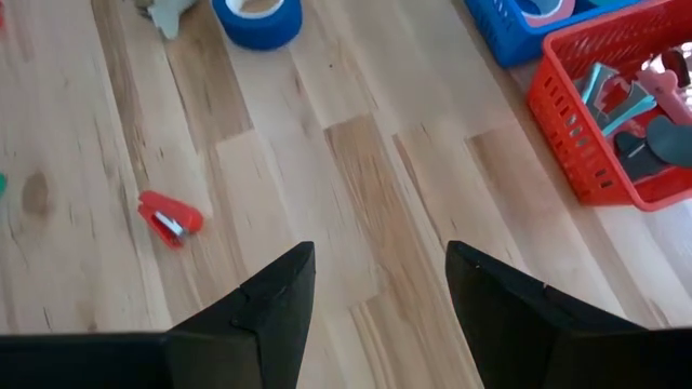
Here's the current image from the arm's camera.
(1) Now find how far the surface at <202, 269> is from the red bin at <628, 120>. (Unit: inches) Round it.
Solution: approx 12 inches
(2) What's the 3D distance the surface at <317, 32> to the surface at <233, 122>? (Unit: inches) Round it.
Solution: Just about 4 inches.
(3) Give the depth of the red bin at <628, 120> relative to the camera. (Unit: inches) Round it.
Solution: About 9 inches.
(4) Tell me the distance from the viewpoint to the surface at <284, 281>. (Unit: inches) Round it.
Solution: About 3 inches from the camera.
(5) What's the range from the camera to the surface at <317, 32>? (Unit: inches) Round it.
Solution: I'd estimate 11 inches.
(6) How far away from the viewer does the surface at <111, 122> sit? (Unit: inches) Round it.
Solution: The depth is 10 inches.
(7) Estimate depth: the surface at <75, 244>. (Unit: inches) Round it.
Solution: 9 inches, roughly.
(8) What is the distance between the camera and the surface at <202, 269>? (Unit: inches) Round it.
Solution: Its depth is about 9 inches.
